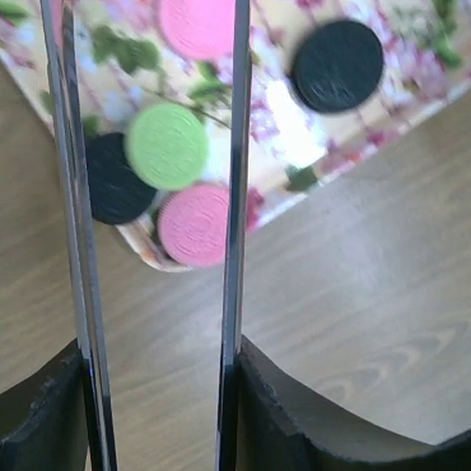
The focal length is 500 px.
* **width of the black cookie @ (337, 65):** 4.9 cm
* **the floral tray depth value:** 26.3 cm
